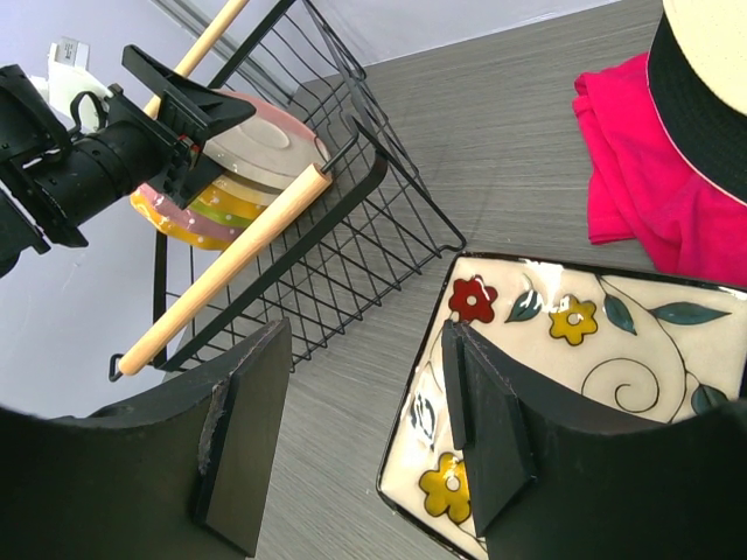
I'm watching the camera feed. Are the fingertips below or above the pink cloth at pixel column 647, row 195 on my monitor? below
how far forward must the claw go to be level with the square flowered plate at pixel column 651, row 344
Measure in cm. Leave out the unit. 6.6
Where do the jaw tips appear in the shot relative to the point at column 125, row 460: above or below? above
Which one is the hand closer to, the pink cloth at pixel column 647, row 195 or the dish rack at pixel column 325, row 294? pink cloth
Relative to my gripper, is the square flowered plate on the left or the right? right
